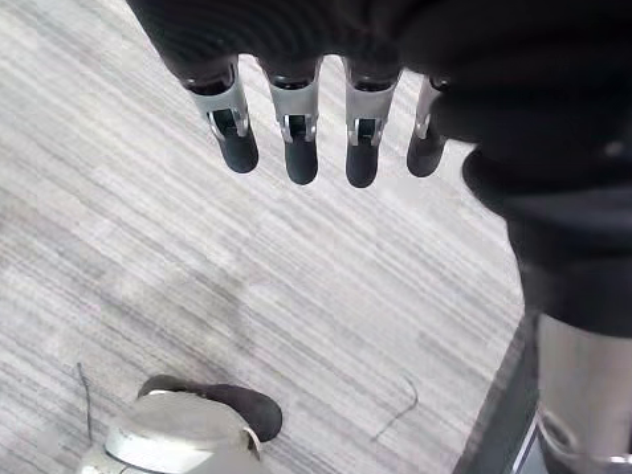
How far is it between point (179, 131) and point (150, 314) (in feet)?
0.89

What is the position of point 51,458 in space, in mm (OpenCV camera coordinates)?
(-321, 271, 494)

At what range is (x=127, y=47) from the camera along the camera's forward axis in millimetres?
657

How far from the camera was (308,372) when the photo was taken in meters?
0.57

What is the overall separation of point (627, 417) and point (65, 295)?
617mm

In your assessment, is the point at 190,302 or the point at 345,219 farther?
the point at 345,219

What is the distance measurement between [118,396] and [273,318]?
21.9cm

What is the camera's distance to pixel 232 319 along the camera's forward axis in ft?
1.88

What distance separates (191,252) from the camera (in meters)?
0.59

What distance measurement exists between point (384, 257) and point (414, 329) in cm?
12.1

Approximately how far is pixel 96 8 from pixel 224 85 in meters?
0.68

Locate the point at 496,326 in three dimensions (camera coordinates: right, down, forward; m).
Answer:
(0.294, 0.145, 0.629)

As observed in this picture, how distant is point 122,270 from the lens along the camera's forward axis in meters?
0.57

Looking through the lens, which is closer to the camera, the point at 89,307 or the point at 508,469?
the point at 508,469

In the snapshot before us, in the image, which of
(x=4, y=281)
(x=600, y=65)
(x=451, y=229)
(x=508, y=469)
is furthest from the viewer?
(x=451, y=229)

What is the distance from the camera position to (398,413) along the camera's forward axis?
56.7cm

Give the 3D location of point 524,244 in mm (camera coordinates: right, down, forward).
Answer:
(35, 1, 65)

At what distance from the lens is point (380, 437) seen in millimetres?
554

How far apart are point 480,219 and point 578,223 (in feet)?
2.21

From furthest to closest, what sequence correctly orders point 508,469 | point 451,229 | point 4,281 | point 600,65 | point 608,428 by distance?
point 451,229 > point 4,281 > point 508,469 > point 608,428 > point 600,65

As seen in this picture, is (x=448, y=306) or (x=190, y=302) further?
(x=448, y=306)

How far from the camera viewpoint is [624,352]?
6.1 centimetres

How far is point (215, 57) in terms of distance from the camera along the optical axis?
0.336 feet
